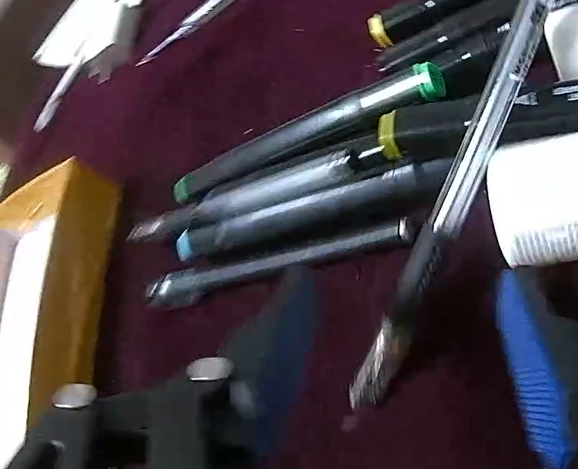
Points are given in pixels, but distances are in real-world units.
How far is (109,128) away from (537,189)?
340mm

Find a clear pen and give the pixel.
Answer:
[470, 171]

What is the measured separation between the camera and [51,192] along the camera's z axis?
328 mm

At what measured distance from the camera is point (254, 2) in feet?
0.947

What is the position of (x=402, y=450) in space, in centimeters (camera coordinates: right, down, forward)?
(3.2, 7.0, 13.6)

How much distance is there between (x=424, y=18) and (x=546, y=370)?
15.2 cm

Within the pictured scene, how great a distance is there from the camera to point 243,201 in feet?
0.626

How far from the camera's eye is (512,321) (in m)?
0.099

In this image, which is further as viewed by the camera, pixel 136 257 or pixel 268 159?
pixel 136 257

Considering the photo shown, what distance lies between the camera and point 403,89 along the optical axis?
0.496ft

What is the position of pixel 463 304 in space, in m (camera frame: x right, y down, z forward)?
(0.053, 0.023, 0.139)

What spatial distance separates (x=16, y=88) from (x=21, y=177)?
3.455ft

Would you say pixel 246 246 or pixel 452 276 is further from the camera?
pixel 246 246

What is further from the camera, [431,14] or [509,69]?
[431,14]

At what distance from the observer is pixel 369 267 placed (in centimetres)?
16.6

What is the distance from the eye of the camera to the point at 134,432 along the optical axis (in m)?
0.075

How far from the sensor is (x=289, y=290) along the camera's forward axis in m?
0.112

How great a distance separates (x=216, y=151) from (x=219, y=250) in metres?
0.069
